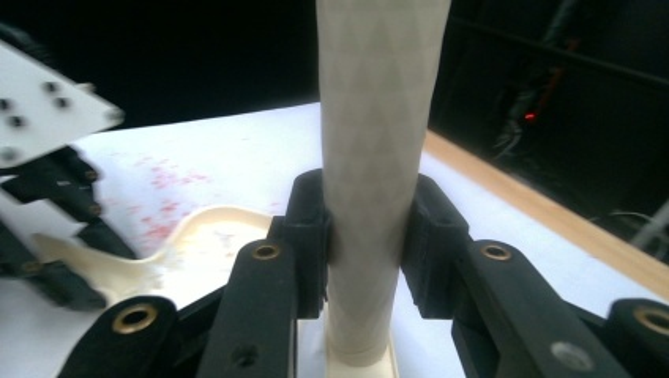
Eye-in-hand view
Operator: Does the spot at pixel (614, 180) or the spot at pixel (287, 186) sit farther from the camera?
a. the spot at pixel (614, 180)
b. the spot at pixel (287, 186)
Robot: a
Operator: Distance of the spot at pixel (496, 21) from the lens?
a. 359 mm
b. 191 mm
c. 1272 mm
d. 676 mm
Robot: c
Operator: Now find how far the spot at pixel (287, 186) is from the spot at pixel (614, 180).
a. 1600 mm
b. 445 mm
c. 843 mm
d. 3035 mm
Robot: a
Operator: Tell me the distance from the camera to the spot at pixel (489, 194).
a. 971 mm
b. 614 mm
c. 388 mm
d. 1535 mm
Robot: c
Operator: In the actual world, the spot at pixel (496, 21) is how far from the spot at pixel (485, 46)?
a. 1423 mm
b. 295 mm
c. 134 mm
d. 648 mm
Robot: c
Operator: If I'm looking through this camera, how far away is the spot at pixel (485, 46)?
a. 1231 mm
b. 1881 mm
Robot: a
